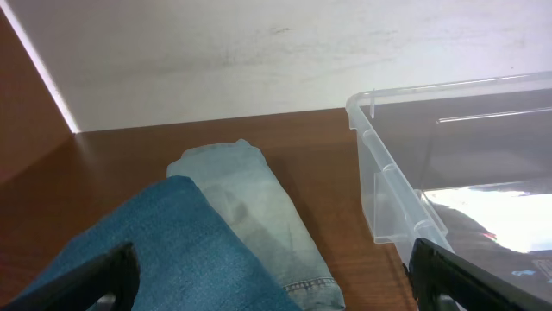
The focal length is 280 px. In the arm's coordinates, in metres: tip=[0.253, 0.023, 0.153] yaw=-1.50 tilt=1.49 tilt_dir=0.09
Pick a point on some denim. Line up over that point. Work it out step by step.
Denim: at (172, 250)
Spot straight below the gripper: below the picture
Error right in the picture ≈ -0.088 m
Error up in the picture ≈ 0.078 m
Picture right, in the arm's axes = (cos(yaw), sin(yaw)) = (cos(-1.50), sin(-1.50)) = (0.071, -0.997)
Picture up, in the arm's axes = (-sin(yaw), cos(yaw)) = (0.997, 0.071)
Move = error right * picture right + error up * picture up = -0.088 * (0.071, -0.997) + 0.078 * (0.997, 0.071) = (0.072, 0.093) m
New position = tip + move = (0.253, 0.023) + (0.072, 0.093) = (0.325, 0.116) m
Length of the move = sqrt(0.072^2 + 0.093^2) = 0.118 m
Lined up before moving (within 0.02 m)? 0.118 >= 0.02, so no
